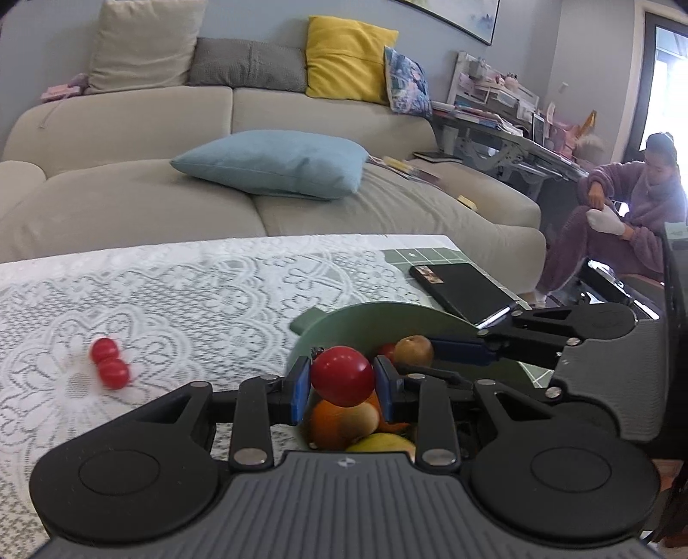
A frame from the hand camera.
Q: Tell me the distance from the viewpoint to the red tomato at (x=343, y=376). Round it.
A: About 5 in from the camera.
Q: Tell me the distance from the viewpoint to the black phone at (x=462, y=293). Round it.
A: About 19 in from the camera.
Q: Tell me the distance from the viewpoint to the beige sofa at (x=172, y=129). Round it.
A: About 36 in from the camera.
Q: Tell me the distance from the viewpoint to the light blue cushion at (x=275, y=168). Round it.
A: About 26 in from the camera.
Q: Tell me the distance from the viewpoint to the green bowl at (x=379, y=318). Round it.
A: About 11 in from the camera.
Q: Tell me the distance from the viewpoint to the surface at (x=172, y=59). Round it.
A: About 34 in from the camera.
